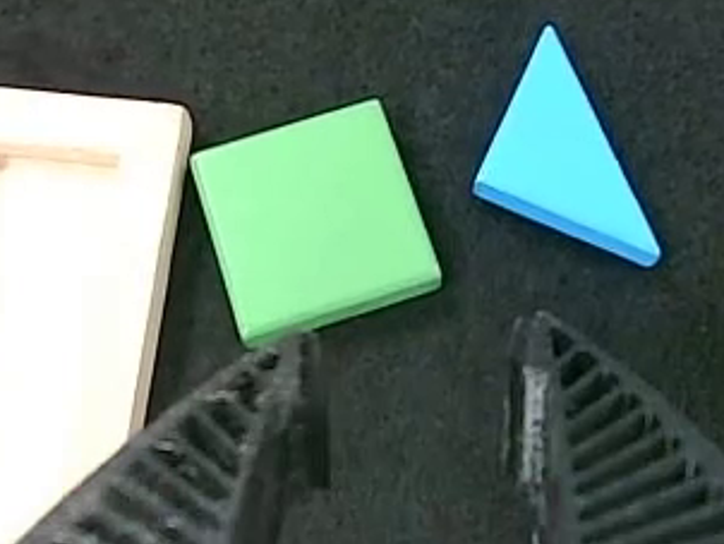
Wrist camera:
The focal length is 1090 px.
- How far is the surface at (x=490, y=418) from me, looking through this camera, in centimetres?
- 18.4 cm
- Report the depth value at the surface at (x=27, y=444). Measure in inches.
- 7.3 in
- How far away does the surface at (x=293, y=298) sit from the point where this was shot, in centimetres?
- 18.3 cm
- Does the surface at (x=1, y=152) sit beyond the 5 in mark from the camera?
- yes
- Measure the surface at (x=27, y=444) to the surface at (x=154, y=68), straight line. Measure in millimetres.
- 72 mm
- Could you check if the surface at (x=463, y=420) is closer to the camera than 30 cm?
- yes
